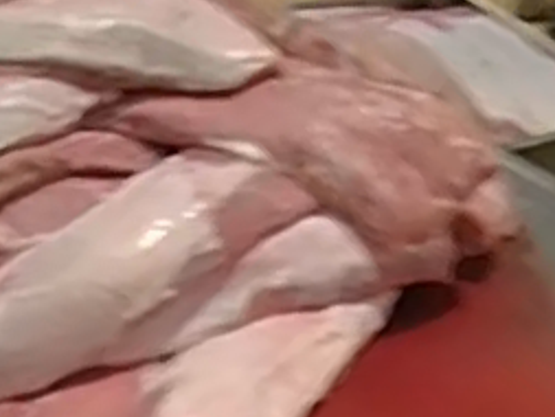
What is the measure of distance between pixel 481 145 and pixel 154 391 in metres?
0.417

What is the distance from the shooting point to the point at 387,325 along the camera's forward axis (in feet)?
4.194

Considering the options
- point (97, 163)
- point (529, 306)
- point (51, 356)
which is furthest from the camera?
point (529, 306)

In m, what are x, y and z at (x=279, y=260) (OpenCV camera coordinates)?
(0.002, 0.049, 1.176)

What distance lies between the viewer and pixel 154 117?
122.0 cm

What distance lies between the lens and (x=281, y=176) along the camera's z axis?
121.1 centimetres

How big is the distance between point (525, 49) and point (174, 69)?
1.274m

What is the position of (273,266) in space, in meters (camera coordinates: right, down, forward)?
(-0.004, 0.055, 1.173)

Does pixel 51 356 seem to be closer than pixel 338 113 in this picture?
Yes

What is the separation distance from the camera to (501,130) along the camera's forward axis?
2.086 m

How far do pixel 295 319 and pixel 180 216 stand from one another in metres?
0.158

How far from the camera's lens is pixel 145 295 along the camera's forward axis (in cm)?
108.6

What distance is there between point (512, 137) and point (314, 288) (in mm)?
979

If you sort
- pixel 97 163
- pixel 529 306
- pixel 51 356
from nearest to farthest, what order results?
pixel 51 356, pixel 97 163, pixel 529 306

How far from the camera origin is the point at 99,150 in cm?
120.2

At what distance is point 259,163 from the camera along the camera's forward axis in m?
1.208

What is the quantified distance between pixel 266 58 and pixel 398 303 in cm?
29.2

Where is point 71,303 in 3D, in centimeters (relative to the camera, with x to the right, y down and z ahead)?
(-17.9, 8.3, 107.0)

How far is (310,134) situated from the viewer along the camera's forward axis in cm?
121.4

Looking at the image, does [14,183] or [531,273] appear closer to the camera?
[14,183]

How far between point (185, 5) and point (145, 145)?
0.149 meters

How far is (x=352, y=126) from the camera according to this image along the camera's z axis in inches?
47.58

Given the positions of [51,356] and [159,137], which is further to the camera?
[159,137]
